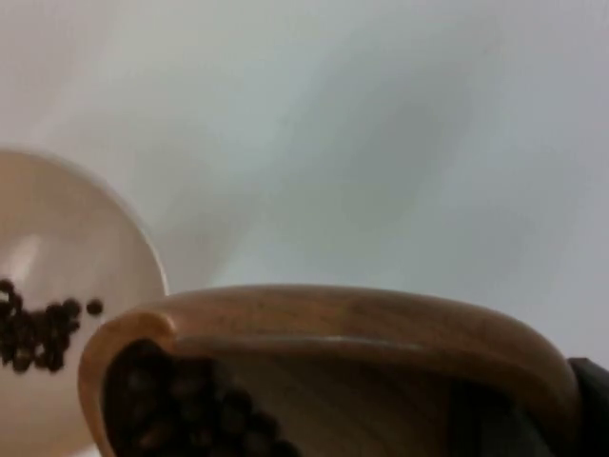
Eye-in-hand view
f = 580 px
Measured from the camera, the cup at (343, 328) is 0.095 meters away.
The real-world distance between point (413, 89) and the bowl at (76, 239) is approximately 0.240 meters.
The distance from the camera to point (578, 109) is 0.382 meters.
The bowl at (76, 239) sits 0.374 meters from the camera.
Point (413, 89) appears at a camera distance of 0.385 meters.
